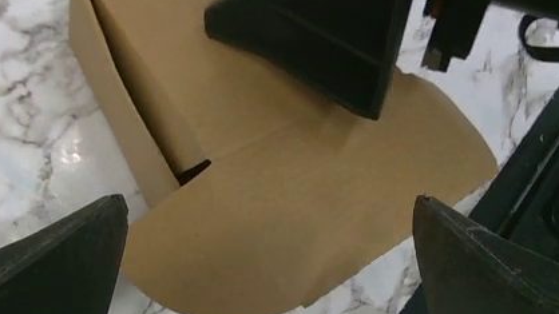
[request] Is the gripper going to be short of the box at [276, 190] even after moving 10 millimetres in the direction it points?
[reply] Yes
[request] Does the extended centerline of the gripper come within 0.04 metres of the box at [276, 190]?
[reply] Yes
